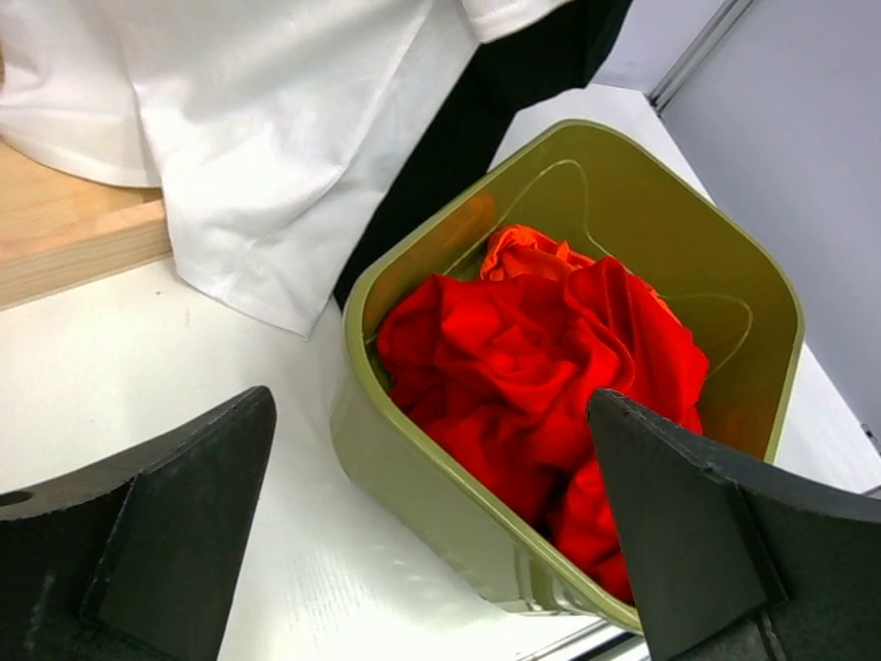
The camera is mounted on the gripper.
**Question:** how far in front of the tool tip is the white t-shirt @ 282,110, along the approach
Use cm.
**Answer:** About 36.0 centimeters.

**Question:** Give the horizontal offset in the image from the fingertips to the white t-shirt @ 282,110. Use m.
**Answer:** Roughly 0.138 meters left for the white t-shirt @ 282,110.

